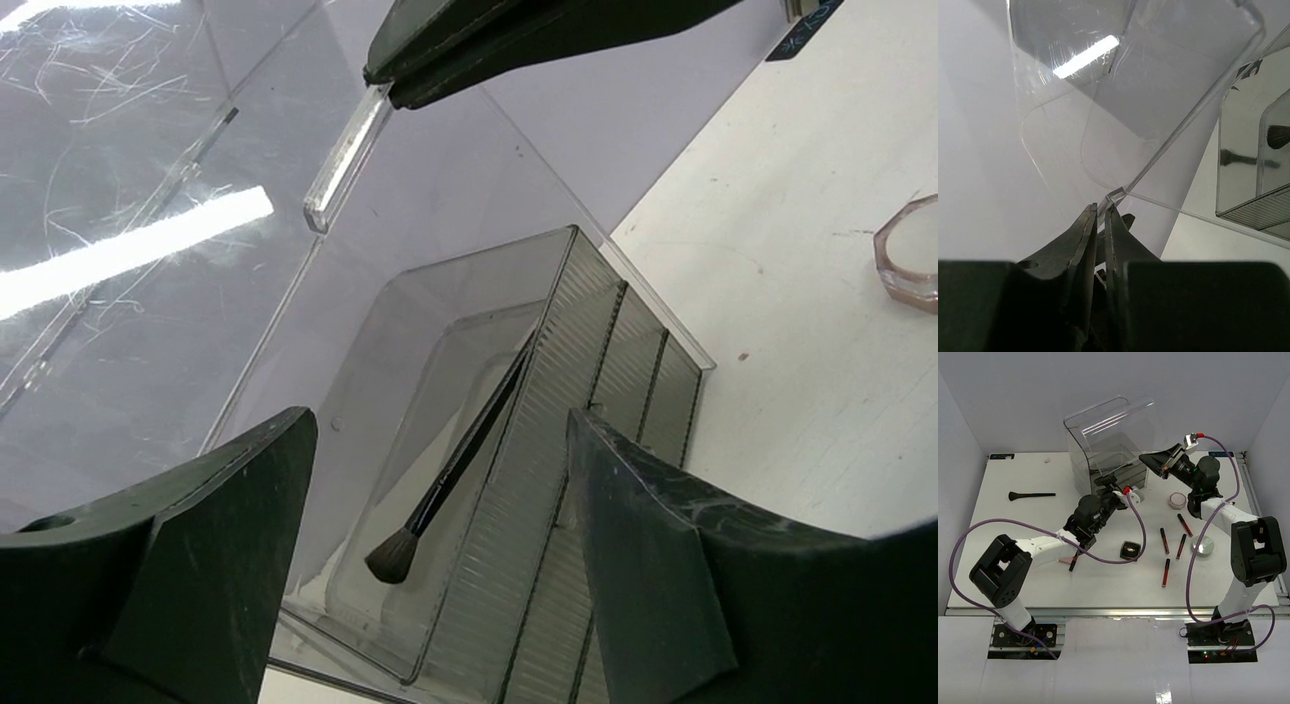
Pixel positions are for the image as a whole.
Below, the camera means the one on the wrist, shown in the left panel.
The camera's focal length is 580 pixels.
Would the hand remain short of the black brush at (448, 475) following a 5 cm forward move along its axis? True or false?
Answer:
true
